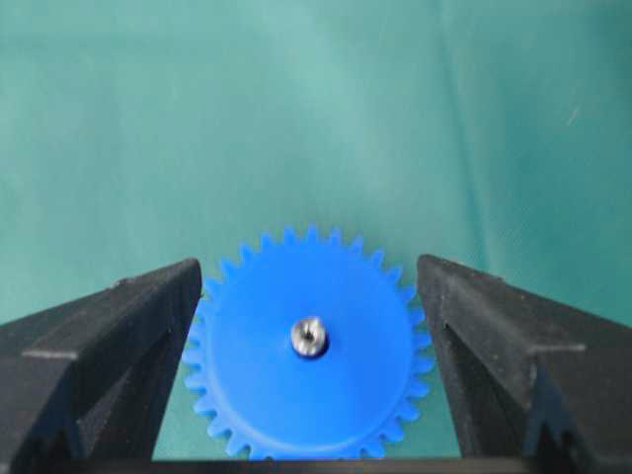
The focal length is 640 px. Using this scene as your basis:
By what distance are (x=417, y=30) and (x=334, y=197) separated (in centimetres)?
9.0

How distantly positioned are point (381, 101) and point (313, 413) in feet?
0.471

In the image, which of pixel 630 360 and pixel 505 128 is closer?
pixel 630 360

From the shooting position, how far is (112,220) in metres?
0.275

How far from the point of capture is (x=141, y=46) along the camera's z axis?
0.961 feet

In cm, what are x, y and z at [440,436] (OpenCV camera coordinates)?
(5.0, 7.4, 25.1)

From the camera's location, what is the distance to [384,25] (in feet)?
0.975

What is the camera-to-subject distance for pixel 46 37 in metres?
0.293

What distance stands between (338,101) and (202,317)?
0.117 meters

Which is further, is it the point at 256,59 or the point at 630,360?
the point at 256,59

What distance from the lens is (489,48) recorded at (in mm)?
297

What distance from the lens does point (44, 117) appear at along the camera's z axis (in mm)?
285

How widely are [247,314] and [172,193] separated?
2.96 inches

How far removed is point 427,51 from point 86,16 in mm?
157

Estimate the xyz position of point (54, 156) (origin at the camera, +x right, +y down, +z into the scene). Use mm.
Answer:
(-113, -39, 281)

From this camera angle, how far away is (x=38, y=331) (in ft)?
0.308

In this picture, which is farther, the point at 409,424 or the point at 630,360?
the point at 409,424

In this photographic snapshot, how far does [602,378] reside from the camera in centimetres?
8.2

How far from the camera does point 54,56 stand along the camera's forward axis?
291 millimetres

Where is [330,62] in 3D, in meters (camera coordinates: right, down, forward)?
(0.008, -0.084, 0.293)

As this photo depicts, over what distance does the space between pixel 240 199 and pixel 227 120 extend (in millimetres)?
37
